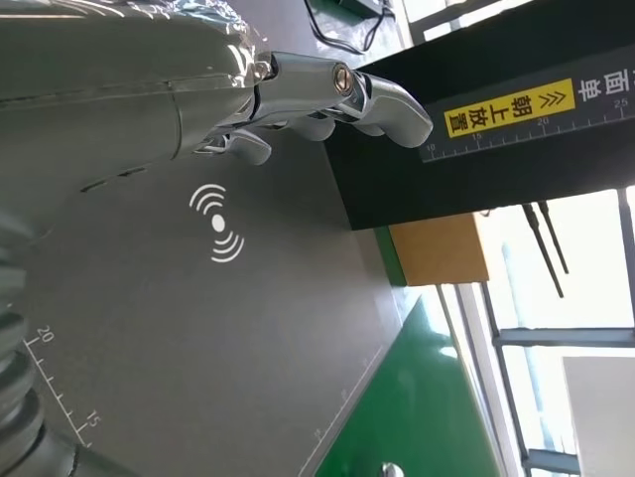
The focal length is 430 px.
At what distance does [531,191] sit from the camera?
351mm

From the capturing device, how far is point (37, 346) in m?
0.192

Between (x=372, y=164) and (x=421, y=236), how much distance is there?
0.231 m

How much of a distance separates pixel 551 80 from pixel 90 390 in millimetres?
359

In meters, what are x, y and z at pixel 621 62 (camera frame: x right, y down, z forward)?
(0.208, -0.121, 0.289)

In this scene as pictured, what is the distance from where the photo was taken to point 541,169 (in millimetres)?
341

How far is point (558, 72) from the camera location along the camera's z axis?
31.0 centimetres

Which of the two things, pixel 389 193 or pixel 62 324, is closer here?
pixel 62 324

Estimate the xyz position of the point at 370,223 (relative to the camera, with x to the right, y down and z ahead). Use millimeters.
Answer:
(55, -16, 448)

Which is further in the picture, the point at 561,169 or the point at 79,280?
the point at 561,169

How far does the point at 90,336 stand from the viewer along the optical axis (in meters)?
0.214

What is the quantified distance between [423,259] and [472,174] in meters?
0.275

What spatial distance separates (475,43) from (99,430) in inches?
14.14

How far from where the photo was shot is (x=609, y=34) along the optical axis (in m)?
0.287

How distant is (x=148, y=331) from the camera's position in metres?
0.244

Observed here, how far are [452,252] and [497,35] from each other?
336 millimetres

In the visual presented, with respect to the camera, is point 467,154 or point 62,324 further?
point 467,154

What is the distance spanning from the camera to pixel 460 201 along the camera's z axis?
15.21 inches

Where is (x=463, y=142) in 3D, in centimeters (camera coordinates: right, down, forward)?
(12.5, -8.2, 36.4)

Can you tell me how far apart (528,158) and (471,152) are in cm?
4.5

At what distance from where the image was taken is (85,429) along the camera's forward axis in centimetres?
20.3
